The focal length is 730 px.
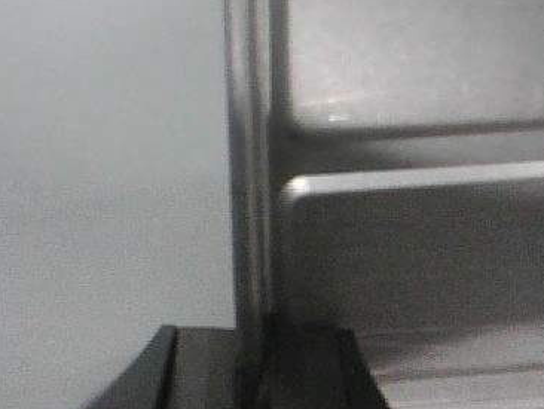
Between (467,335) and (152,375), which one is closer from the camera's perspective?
(152,375)

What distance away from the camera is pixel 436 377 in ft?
0.446

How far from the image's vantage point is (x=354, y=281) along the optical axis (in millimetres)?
124

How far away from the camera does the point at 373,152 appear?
120 mm

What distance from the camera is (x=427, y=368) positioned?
0.135 metres

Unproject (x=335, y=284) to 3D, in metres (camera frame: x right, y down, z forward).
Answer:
(0.011, 0.013, 0.123)

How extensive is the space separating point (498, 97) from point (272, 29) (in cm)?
3.9

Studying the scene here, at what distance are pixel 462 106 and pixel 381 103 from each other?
1.4 centimetres

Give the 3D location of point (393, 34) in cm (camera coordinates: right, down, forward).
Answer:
(1.9, -2.7, 11.7)

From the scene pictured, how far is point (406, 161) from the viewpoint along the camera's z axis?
4.72 inches

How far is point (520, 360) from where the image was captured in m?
0.137

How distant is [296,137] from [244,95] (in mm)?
15

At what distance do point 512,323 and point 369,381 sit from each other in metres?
0.044

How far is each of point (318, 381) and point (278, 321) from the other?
0.82 inches

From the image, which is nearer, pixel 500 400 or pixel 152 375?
pixel 152 375

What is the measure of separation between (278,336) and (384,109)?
0.040 meters

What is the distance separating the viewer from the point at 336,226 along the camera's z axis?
0.385ft

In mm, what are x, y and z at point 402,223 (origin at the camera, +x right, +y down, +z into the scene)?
(21, 3, 120)

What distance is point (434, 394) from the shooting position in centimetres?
13.7

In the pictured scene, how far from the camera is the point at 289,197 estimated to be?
4.50 inches

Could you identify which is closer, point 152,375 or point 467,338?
point 152,375
